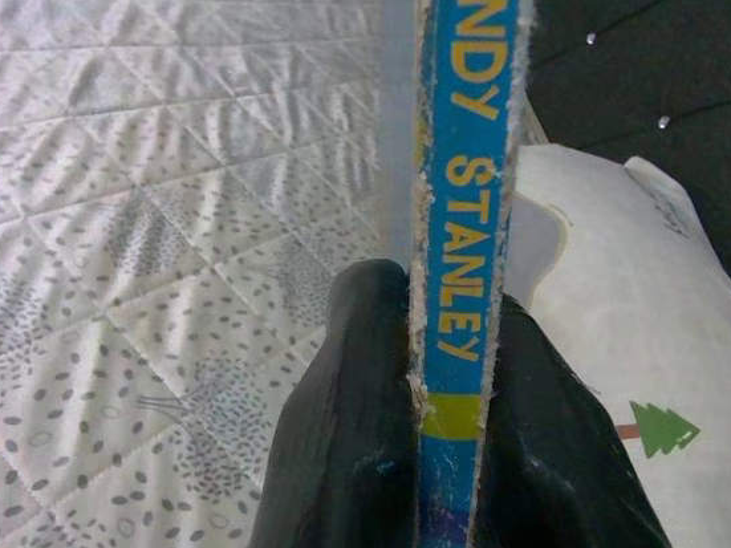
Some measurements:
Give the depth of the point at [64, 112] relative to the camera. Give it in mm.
509 mm.
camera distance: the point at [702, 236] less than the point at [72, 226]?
No.
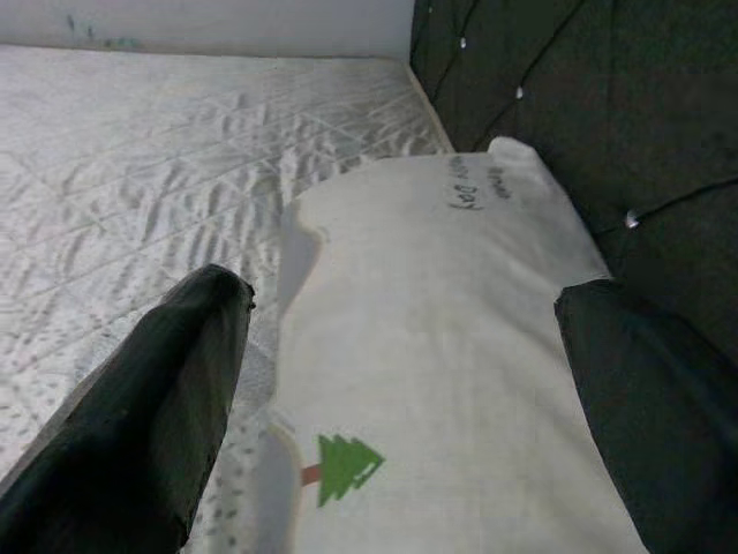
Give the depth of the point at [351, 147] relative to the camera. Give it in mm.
883 mm.
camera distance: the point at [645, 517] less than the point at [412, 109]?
Yes.
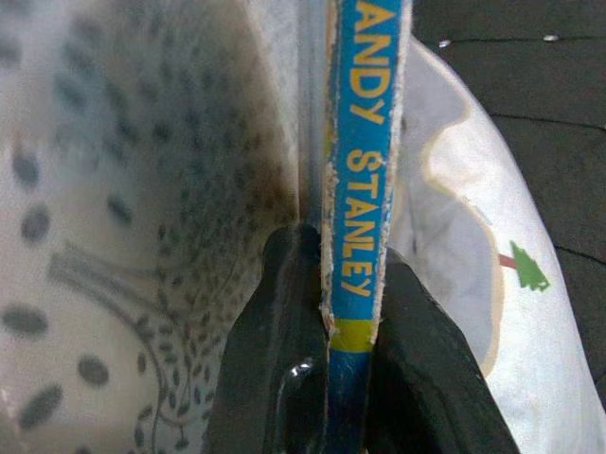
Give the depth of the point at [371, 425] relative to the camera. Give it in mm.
65 mm.
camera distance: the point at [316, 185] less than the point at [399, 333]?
No.
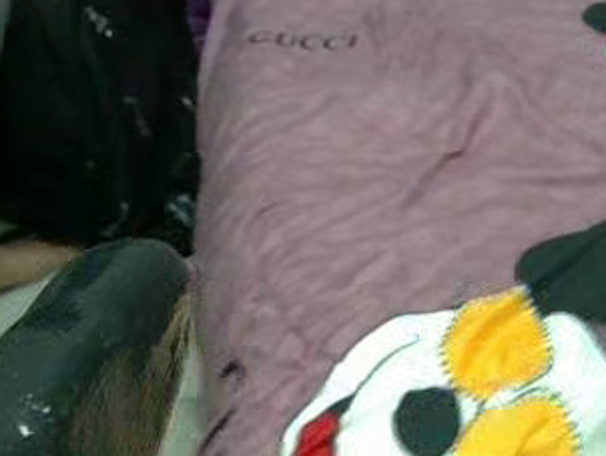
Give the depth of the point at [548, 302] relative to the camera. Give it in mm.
480 mm.
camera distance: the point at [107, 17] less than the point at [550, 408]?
No.
